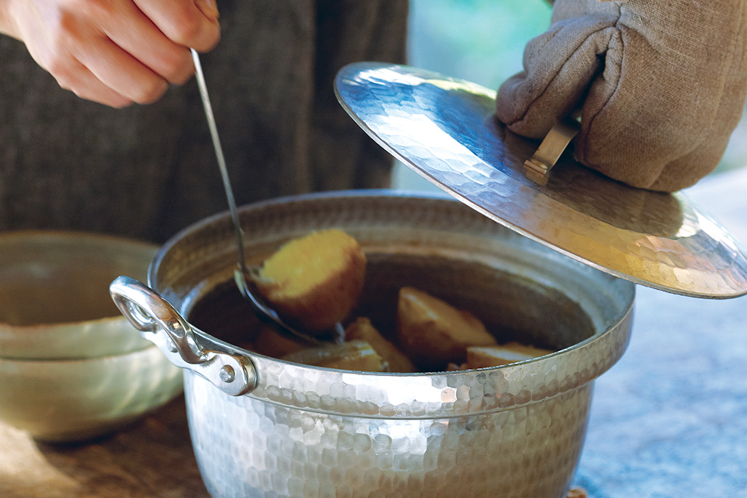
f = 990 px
<question>Tell me how far into the scene the lid handle bracket sits, measured from the camera.</question>
<answer>43.5 centimetres</answer>
<question>What's the biggest dimension of the pot rim at pixel (431, 382)?</question>
<answer>19.5 centimetres</answer>
<question>What's the boiled potato at pixel (315, 279)'s width?</question>
<answer>5.0 centimetres</answer>
<question>between the metal ladle and the pot rim at pixel (431, 382) which is further from camera</question>
<answer>The metal ladle</answer>
